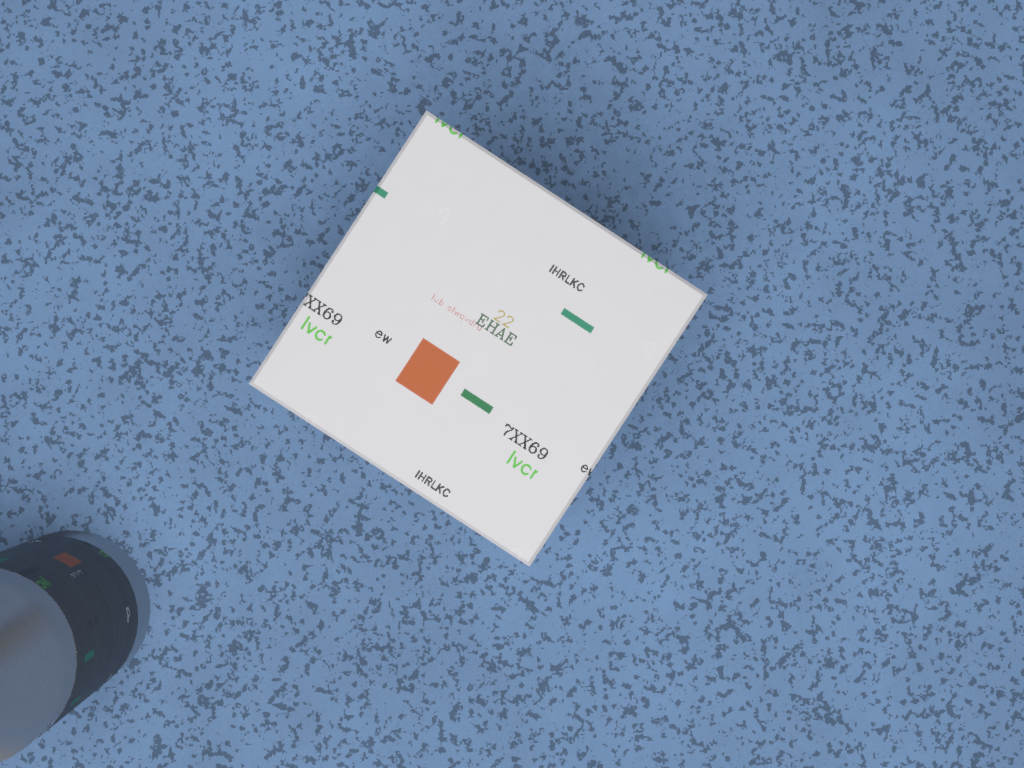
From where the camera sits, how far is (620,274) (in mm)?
321

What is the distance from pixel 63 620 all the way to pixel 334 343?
108 mm

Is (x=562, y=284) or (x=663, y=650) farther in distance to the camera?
(x=663, y=650)

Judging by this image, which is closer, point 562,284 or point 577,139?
point 562,284

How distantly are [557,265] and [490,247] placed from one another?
15 millimetres

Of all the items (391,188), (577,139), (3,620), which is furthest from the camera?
(577,139)

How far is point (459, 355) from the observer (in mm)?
322

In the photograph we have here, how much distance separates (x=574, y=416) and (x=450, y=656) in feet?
0.485

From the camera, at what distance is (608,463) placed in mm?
444

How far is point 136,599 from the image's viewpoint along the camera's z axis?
0.431m

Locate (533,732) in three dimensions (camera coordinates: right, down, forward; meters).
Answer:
(0.006, 0.105, 0.446)

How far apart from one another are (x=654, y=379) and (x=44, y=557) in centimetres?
18.0

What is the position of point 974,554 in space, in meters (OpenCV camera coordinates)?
(0.138, 0.051, 0.445)

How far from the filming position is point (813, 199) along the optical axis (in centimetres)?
44.3

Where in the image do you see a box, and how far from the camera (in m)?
[478, 338], 0.322 m

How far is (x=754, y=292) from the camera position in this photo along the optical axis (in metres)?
0.444

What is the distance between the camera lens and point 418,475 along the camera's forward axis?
32.2cm

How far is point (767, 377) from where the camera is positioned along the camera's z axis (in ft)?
1.457
